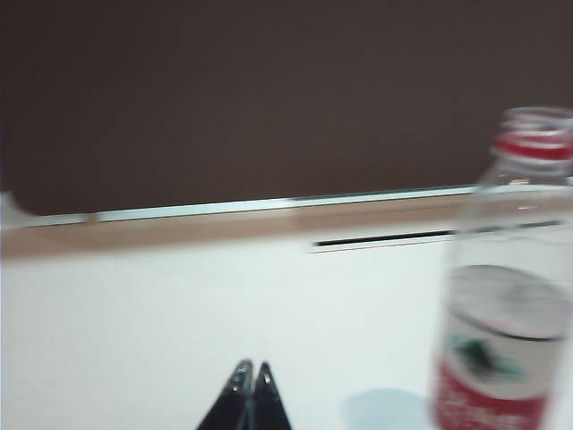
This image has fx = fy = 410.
distance between the spot at pixel (300,245) and the bottle at (507,286) (mm): 364
camera-nearest of the spot at pixel (441,171) and the bottle at (507,286): bottle at (507,286)
measured depth of the spot at pixel (477,415) (mm): 221
